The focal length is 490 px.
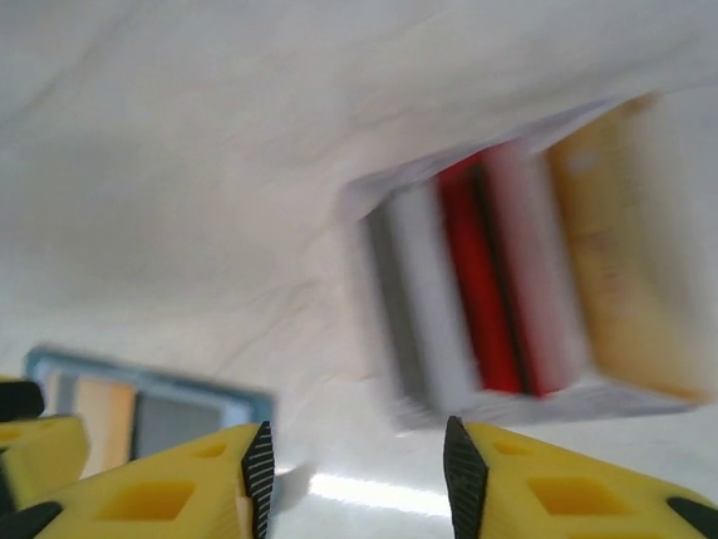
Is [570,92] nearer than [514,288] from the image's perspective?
No

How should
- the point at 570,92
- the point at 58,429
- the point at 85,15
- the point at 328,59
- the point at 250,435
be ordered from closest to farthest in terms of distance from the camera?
the point at 250,435 → the point at 58,429 → the point at 570,92 → the point at 328,59 → the point at 85,15

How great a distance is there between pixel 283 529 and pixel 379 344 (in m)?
0.11

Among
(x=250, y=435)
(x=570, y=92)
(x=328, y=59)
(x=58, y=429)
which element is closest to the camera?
(x=250, y=435)

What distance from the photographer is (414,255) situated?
0.588 feet

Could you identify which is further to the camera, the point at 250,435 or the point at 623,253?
the point at 623,253

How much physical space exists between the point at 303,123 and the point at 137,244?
0.381ft

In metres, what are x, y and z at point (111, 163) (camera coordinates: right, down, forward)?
(-0.142, -0.060, 0.278)

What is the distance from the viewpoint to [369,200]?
0.794 ft

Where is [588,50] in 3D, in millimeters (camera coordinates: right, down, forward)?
(101, -97, 217)

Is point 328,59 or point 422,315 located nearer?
point 422,315

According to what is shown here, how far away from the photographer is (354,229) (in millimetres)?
244

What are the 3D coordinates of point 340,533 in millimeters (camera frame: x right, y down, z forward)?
(-9, 133, 249)

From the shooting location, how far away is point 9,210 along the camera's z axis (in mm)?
296

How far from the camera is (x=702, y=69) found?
206mm

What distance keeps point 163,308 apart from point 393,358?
0.428 ft

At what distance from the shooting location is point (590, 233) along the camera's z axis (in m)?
0.17

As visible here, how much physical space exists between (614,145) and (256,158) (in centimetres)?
16.9

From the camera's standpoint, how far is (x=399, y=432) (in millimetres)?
241

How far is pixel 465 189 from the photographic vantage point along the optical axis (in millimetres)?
184

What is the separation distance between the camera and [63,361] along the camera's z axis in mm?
287

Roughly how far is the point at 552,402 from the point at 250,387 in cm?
14.9

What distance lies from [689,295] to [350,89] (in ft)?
0.59
